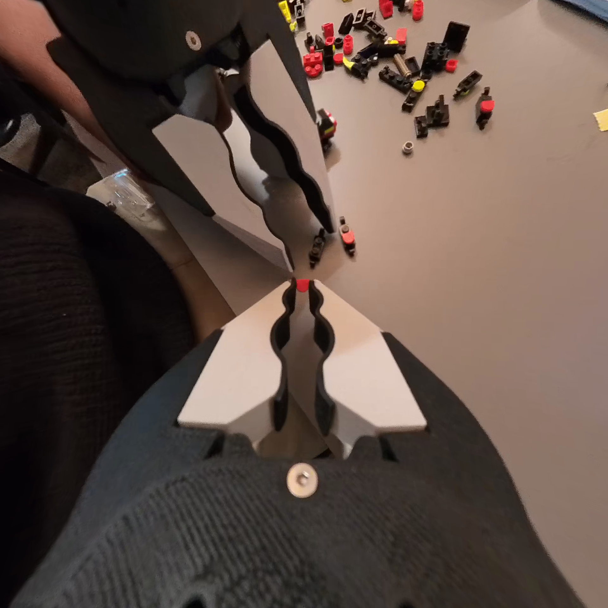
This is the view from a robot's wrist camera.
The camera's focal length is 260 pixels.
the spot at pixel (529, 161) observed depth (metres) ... 0.18
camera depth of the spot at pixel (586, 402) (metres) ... 0.15
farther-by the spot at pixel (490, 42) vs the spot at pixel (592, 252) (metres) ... 0.04
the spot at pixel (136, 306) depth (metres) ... 0.19
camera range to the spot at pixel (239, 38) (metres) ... 0.12
